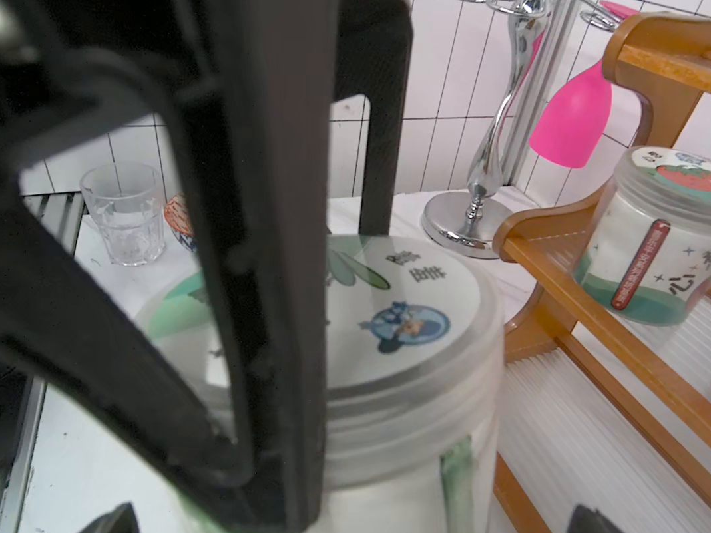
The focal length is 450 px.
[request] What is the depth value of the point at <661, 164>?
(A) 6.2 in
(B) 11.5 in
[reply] B
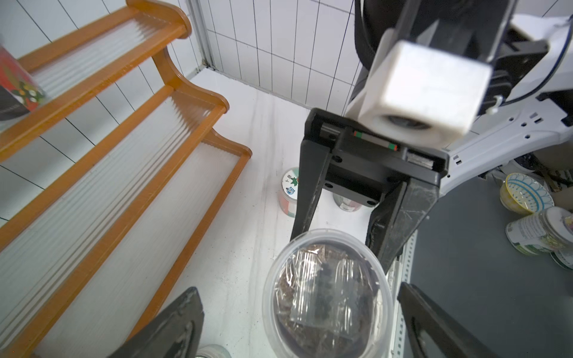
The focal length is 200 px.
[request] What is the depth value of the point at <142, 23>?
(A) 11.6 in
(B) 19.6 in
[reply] A
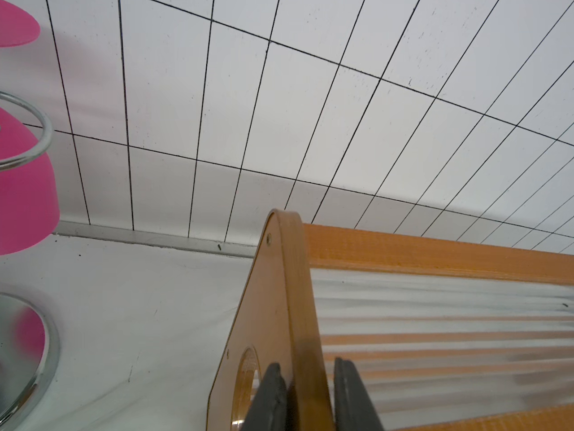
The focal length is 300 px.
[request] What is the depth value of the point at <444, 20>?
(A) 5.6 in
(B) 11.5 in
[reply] B
